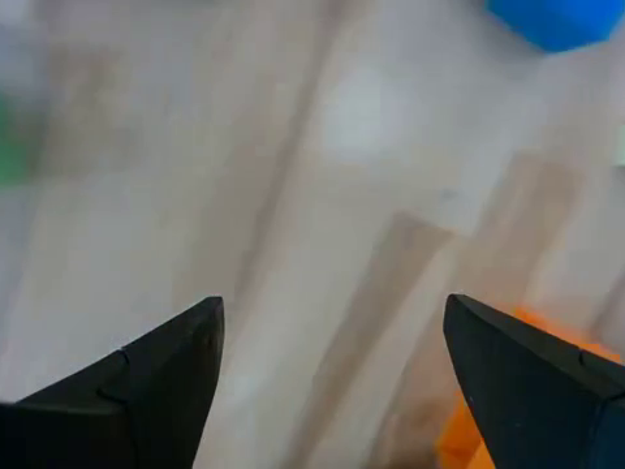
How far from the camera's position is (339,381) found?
8.89 inches

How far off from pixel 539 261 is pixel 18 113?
0.256 meters

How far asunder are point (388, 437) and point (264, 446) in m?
0.070

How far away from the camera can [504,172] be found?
8.12 inches

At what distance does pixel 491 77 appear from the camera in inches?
7.65

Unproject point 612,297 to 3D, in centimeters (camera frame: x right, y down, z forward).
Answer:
(16.1, 3.4, 22.9)

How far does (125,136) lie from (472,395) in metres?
0.168

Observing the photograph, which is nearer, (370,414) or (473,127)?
(473,127)

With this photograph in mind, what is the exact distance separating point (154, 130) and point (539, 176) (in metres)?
0.183

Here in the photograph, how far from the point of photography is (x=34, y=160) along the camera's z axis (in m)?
0.182

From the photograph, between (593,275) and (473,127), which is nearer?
(473,127)

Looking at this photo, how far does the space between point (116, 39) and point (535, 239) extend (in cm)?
21.7

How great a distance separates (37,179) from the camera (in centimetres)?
18.4

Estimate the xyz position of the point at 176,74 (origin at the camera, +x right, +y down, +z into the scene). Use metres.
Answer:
(-0.059, -0.069, 0.180)

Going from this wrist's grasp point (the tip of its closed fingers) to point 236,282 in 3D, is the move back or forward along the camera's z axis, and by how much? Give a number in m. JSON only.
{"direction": "forward", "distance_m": 0.096}

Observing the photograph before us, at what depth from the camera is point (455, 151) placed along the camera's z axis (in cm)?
20.1

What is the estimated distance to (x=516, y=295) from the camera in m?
0.223

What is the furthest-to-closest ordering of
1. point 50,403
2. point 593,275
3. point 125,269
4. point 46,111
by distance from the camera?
point 593,275 → point 125,269 → point 46,111 → point 50,403

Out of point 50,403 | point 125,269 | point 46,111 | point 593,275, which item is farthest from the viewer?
point 593,275

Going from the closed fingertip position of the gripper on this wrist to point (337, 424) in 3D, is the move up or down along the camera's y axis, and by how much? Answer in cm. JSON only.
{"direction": "down", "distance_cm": 8.5}

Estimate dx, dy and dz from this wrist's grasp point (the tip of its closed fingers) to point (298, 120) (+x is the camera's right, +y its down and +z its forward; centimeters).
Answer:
(-1.3, -7.1, 8.1)

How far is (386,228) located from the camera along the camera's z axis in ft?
0.679

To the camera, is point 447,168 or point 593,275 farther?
point 593,275

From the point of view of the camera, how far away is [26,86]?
0.573 ft

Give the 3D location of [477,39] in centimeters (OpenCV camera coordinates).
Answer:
(7.3, -8.7, 19.0)

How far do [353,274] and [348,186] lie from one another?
1.72 inches

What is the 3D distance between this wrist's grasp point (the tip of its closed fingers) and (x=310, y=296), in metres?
0.103
